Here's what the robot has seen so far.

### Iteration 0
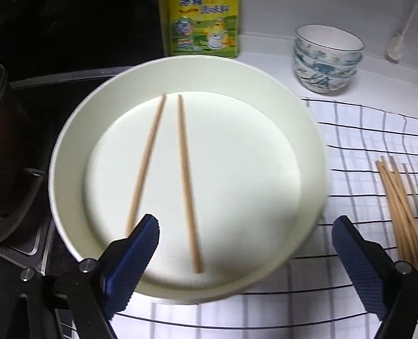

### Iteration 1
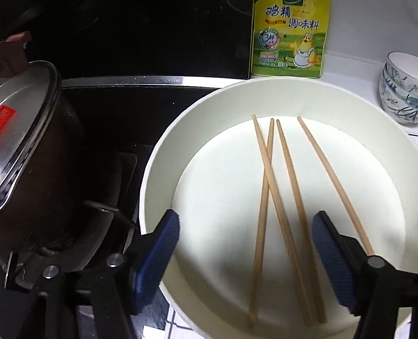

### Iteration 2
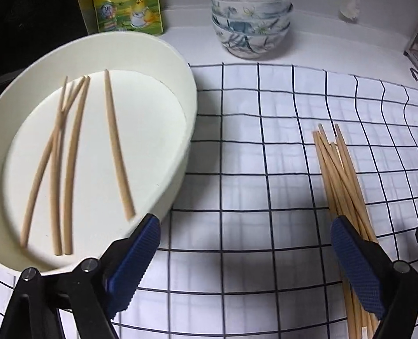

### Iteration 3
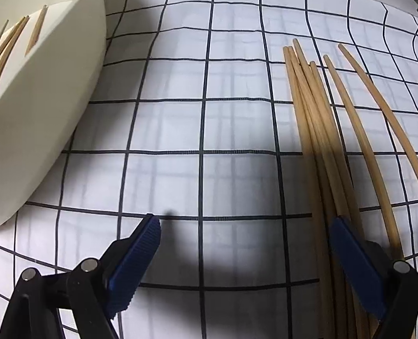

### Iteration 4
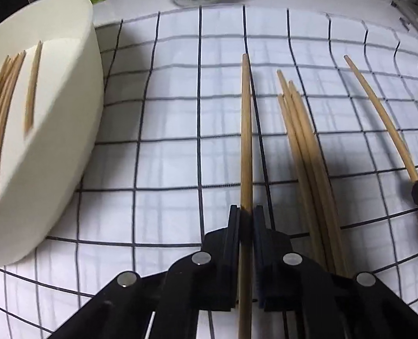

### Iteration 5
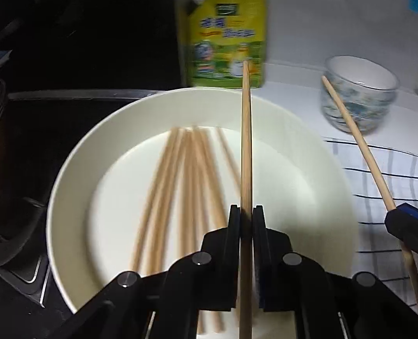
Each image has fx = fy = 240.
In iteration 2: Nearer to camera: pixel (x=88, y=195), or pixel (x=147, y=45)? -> pixel (x=88, y=195)
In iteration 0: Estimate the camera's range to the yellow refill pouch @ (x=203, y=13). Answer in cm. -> 35.7cm
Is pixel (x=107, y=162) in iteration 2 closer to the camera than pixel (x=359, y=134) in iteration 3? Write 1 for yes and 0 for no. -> 0
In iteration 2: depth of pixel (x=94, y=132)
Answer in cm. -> 24.7cm
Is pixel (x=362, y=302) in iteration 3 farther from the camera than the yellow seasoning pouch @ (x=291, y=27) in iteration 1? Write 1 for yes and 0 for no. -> 0
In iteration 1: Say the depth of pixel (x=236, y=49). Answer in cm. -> 31.7cm
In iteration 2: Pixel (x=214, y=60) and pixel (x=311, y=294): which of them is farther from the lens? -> pixel (x=214, y=60)
